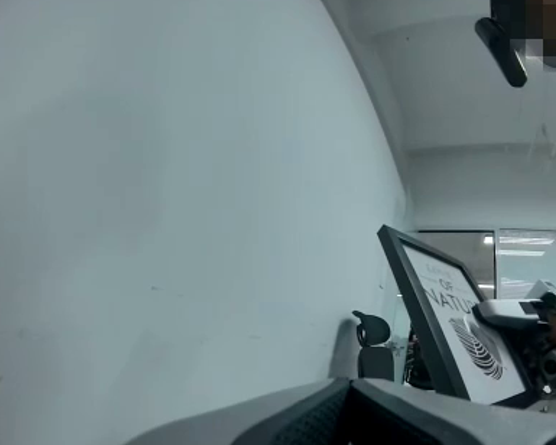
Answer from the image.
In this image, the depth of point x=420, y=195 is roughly 94.2 inches.
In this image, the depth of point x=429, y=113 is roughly 83.5 inches.
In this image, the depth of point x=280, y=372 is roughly 23.6 inches.
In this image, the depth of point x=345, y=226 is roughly 39.6 inches.
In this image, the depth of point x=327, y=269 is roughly 33.8 inches.
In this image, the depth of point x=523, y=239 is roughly 54.1 inches.
